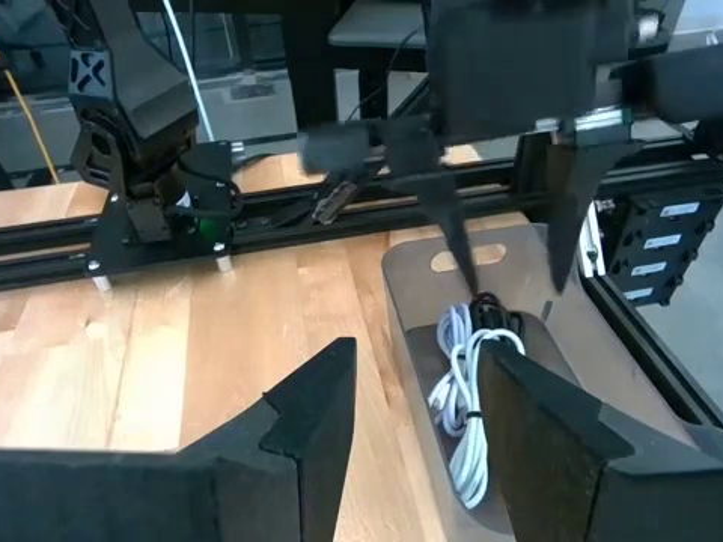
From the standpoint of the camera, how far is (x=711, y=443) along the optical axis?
232 mm

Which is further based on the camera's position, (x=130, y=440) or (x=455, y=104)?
(x=130, y=440)

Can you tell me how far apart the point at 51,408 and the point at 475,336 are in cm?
30.7

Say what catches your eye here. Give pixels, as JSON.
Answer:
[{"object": "whitish-silver USB-C cable", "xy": [464, 395]}, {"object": "black cable", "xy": [493, 315]}]

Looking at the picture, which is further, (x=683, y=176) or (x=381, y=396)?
(x=683, y=176)

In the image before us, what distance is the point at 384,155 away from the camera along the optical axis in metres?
0.223

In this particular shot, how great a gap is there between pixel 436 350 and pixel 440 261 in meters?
0.068

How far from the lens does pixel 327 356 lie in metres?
0.093

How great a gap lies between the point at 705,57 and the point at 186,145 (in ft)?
1.158

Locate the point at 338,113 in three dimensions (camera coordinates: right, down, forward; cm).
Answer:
(-4.0, -27.3, 85.0)

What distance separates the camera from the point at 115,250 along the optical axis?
1.420 ft

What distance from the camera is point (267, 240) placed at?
46.6 cm

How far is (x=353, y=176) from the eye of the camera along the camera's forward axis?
232mm

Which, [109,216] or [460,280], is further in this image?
[109,216]

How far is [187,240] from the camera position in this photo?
1.442 feet

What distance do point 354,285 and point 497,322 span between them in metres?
0.137

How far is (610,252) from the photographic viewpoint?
553mm

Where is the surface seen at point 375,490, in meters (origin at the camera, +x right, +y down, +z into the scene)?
(0.009, 0.134, 0.296)
